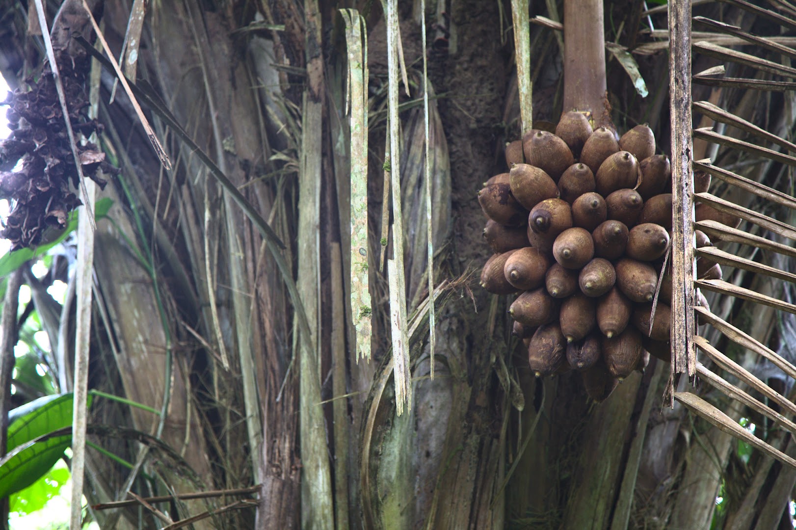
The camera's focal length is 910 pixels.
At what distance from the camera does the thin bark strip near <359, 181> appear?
Its depth is about 1379 mm.
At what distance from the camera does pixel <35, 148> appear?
Its depth is about 1557 mm.
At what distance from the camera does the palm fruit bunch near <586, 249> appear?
Its depth is about 1361 mm.
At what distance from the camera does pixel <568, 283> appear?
Its depth is about 1383 mm.
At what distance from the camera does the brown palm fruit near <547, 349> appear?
Its depth is about 1413 mm.
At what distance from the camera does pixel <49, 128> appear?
Its depth is about 1559 mm.
